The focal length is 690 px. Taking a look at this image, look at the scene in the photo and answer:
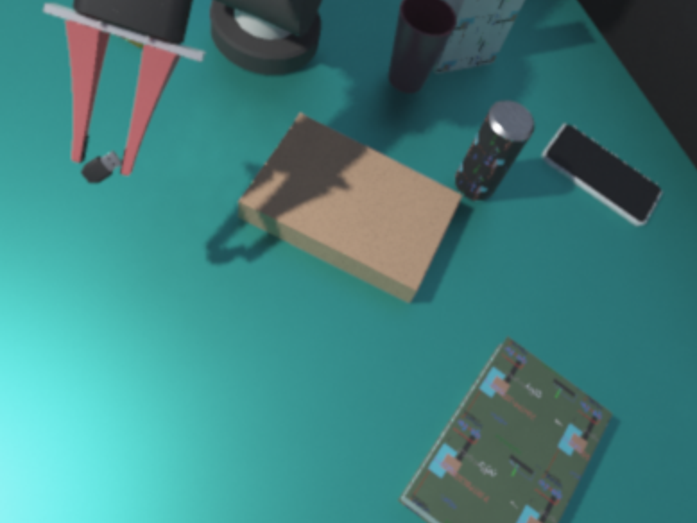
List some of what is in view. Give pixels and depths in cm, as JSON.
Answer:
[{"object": "phone", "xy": [602, 174], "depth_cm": 88.1}]

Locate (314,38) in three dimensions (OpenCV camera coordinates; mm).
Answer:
(-41, -275, 863)

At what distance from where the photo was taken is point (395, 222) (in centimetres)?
76.2

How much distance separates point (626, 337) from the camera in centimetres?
78.6

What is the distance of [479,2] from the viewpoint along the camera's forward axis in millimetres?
817

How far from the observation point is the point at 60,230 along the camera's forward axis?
736mm

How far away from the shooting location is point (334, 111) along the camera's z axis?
0.861m

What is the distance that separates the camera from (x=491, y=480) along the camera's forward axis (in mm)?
659

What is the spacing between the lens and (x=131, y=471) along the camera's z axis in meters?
0.644

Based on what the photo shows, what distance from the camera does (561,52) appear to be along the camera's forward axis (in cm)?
98.1

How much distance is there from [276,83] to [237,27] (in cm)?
7.7

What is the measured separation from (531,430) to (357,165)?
0.345 metres

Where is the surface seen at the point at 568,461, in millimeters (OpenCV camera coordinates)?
(222, 202, 679)
